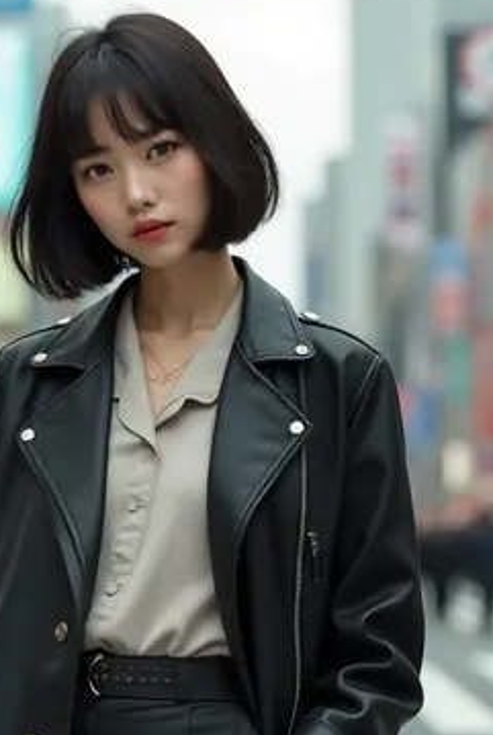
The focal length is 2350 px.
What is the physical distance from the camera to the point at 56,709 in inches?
103

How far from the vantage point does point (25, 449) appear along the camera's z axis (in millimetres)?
2733

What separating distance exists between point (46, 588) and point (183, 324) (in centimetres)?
42

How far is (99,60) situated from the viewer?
2782 mm

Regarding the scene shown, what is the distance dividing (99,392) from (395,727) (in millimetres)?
525

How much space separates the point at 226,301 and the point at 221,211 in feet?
0.47

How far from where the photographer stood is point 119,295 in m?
2.93

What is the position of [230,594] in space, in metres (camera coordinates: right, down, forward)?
(-0.02, 0.25, 2.60)

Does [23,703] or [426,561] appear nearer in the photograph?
[23,703]

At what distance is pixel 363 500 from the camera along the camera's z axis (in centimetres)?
275

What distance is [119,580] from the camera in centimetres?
266

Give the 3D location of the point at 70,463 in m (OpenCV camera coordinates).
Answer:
(-0.20, 0.11, 2.70)

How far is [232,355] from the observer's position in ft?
9.14

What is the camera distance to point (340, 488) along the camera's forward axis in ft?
9.01

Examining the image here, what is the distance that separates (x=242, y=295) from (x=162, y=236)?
0.54ft

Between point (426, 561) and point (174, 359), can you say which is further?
point (426, 561)

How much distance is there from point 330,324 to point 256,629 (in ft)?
1.48

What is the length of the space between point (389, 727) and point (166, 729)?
282 mm

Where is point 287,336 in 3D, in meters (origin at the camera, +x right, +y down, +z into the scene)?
(0.05, -0.04, 2.80)

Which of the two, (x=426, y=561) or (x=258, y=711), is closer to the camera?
(x=258, y=711)

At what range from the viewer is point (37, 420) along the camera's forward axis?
108 inches
